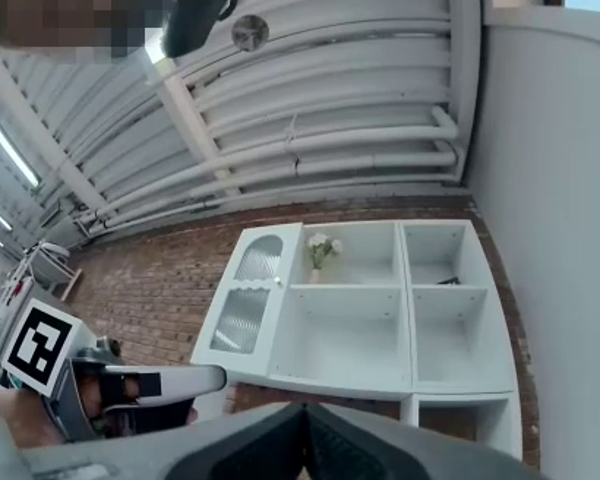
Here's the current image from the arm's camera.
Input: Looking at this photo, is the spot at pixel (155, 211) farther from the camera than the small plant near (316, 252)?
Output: Yes
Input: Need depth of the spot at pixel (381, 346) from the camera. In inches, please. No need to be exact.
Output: 30
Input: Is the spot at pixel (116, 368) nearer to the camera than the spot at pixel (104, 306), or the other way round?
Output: spot at pixel (116, 368)
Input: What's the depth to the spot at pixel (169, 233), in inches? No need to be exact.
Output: 81
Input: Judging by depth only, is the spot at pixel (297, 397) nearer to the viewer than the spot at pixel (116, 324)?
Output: Yes
